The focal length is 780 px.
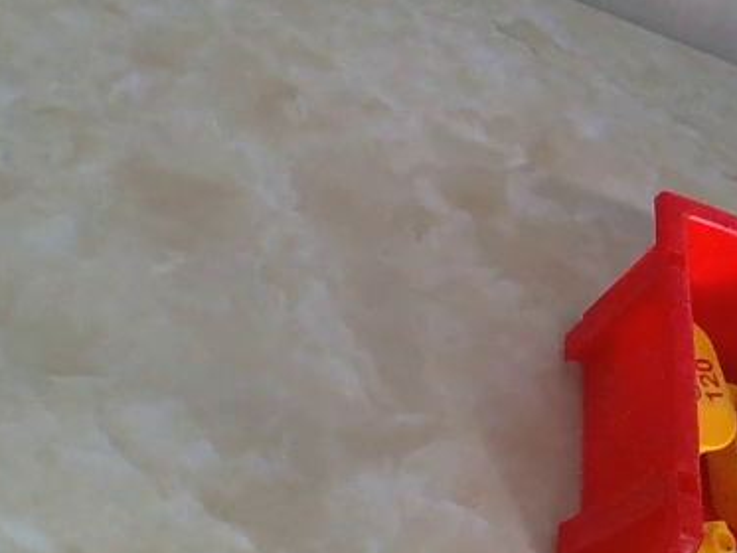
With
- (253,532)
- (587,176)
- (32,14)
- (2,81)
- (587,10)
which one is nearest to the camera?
(253,532)

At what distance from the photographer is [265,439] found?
0.958 feet

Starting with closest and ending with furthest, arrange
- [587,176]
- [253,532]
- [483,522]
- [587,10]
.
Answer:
[253,532] < [483,522] < [587,176] < [587,10]

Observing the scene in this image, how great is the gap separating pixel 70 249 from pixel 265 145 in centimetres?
11.0

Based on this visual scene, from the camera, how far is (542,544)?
11.86 inches

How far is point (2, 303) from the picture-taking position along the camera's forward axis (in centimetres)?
29.1

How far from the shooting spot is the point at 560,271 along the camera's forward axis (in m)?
0.39

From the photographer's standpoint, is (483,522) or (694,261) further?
(694,261)

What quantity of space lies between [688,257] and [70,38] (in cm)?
30.3

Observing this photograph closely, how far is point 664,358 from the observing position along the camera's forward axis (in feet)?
0.90

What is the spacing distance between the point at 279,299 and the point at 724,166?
0.958 ft

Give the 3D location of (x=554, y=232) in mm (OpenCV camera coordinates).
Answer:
(93, -22, 399)

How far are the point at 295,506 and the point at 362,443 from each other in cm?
3.8

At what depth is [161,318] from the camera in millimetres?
307

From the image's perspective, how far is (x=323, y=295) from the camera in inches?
13.24

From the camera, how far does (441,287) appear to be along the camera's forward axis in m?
0.36

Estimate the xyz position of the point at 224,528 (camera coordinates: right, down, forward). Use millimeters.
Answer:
(-51, 89, 268)

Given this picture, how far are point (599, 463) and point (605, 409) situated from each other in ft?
0.07

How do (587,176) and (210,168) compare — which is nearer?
(210,168)

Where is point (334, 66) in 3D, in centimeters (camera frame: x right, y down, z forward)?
(-1.9, -11.3, 42.2)

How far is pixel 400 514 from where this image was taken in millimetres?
291

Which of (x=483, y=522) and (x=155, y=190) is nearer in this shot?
(x=483, y=522)

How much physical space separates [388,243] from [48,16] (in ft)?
0.67
